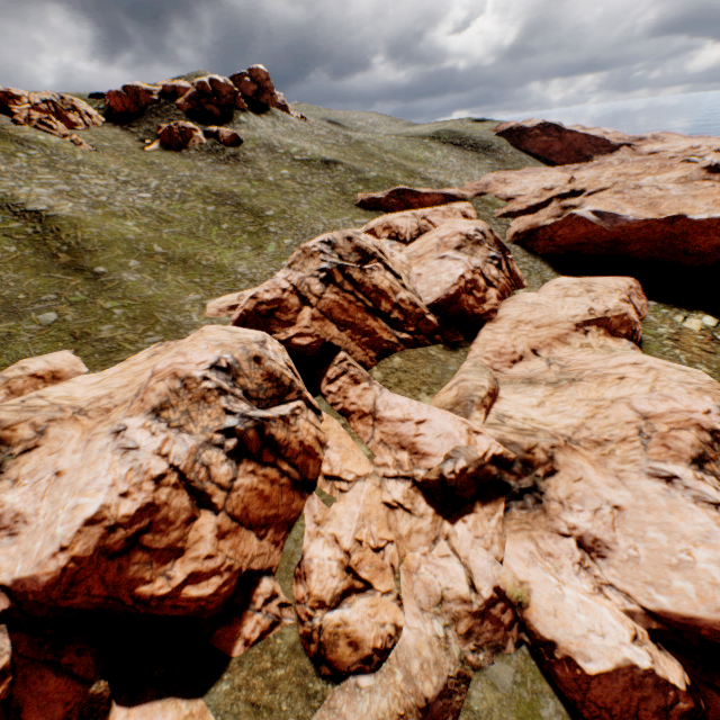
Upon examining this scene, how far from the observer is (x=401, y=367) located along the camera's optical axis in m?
29.0

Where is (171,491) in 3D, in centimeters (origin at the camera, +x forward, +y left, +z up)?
(1517, 794, -552)

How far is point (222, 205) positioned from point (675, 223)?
54236 mm

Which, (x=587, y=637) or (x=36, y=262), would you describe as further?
(x=36, y=262)

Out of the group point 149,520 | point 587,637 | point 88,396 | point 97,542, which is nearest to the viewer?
point 97,542

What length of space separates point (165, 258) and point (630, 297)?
4700 centimetres

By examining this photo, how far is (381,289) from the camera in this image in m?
30.3

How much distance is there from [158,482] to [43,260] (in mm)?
28431

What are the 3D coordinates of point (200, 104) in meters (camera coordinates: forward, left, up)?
(60.53, 26.77, 43.03)

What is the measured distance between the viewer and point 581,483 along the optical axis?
66.8 feet

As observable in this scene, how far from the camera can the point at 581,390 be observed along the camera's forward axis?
24.9m

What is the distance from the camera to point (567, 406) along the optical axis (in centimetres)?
2416

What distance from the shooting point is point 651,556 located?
17078 millimetres

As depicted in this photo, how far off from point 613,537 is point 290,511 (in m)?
16.6

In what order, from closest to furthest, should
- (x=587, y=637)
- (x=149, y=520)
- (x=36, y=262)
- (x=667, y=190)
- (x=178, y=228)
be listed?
1. (x=149, y=520)
2. (x=587, y=637)
3. (x=36, y=262)
4. (x=178, y=228)
5. (x=667, y=190)

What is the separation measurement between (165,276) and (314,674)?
31997 mm

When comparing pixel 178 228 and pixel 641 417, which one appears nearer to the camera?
pixel 641 417

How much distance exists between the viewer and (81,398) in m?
20.7

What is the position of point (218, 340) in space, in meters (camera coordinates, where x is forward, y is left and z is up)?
(21.59, 8.47, 1.18)

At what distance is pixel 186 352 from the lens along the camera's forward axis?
20.4m

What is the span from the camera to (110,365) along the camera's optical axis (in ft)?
83.6

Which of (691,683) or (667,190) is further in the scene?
(667,190)

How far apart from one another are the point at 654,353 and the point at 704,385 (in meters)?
13.2
